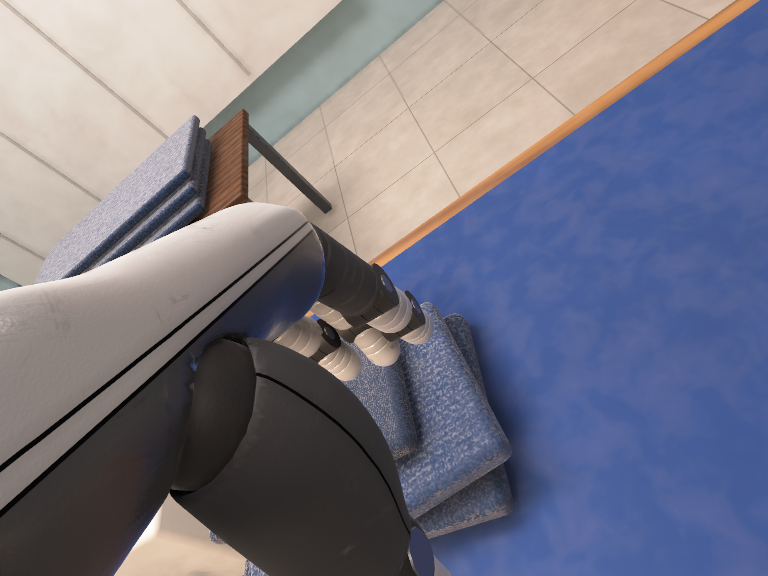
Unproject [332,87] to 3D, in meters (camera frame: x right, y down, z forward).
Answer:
(-0.402, -1.565, 3.952)

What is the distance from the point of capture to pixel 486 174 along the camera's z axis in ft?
7.68

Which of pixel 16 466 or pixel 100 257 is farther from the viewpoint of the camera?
pixel 100 257

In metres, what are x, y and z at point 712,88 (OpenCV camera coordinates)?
(0.530, -0.322, 0.817)

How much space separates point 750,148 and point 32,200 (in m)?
4.61

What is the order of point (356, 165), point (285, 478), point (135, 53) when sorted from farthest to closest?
point (135, 53) → point (356, 165) → point (285, 478)

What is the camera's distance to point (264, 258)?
0.13 m

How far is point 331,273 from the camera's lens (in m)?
0.19

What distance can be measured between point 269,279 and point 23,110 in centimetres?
436.6

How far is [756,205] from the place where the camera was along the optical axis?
0.67 m

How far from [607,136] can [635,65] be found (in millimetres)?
1564

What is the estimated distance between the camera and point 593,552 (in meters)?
0.57

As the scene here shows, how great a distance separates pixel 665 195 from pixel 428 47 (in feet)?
10.00

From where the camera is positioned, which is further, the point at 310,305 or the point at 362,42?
the point at 362,42

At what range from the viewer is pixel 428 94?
3.07 m

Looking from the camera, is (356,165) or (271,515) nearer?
(271,515)

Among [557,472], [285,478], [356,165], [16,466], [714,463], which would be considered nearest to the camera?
[16,466]

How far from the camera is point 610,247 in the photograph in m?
0.77

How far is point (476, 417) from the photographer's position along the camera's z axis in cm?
64.8

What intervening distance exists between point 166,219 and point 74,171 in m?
2.31

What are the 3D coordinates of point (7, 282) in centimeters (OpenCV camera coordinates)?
(-323.4, -4.7, 435.1)

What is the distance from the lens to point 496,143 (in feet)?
7.94

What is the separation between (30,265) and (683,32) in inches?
191.73
